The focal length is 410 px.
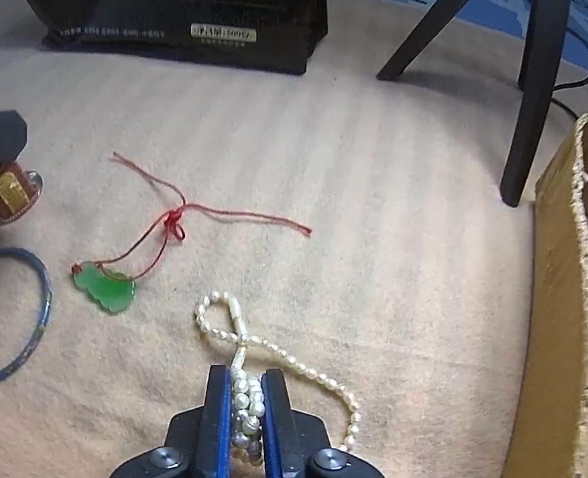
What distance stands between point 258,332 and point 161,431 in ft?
0.178

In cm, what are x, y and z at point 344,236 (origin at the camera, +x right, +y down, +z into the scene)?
(2.3, -0.1, 18.7)

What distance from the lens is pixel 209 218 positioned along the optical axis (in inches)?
7.43

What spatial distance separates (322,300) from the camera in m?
0.169

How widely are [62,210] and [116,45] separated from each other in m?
0.163

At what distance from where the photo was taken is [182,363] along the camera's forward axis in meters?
0.149

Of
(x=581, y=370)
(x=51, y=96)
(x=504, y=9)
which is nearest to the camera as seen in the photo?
(x=581, y=370)

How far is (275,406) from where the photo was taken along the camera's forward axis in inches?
3.85

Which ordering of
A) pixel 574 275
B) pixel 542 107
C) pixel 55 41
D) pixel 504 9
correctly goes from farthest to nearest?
1. pixel 504 9
2. pixel 55 41
3. pixel 542 107
4. pixel 574 275

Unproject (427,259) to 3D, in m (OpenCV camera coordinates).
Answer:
(0.062, 0.008, 0.184)

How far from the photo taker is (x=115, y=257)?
0.570 ft

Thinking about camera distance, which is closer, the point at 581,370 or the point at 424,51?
the point at 581,370

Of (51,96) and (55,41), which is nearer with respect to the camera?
(51,96)

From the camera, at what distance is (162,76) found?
0.837 feet

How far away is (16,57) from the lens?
0.279 m

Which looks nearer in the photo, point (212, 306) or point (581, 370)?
point (581, 370)

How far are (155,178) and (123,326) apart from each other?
3.15 inches

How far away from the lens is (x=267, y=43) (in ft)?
0.808

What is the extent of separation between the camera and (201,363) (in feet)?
0.493

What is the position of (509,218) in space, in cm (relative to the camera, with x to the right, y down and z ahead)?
(11.8, -1.3, 20.3)

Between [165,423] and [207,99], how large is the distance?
18.7 cm

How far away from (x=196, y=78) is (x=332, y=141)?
10.4 cm

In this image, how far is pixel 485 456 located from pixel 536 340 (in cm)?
5.2
